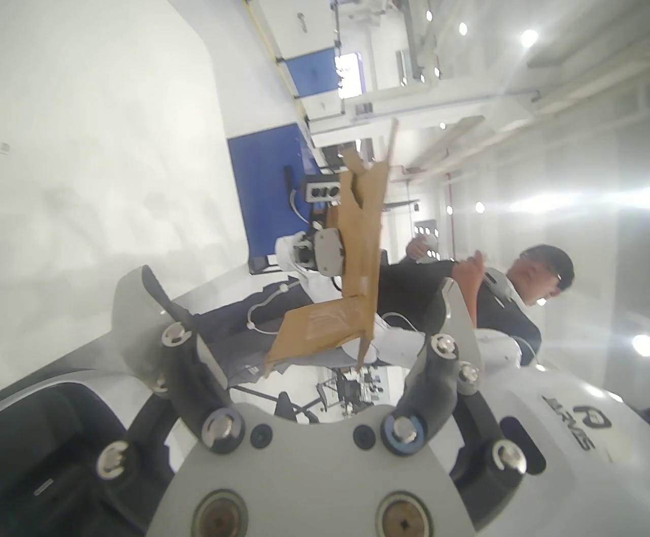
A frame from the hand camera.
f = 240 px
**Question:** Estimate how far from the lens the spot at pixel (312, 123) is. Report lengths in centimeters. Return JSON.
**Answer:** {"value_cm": 602.0}

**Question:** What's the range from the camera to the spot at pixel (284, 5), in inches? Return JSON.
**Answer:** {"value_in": 119.1}

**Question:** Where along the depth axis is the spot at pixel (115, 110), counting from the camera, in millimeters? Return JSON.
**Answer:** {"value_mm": 332}

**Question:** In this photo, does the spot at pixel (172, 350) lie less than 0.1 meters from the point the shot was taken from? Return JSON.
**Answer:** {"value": true}

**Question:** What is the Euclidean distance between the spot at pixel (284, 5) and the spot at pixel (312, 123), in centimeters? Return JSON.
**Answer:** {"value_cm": 301.6}

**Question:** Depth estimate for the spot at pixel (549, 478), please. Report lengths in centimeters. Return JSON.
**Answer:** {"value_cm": 20.4}

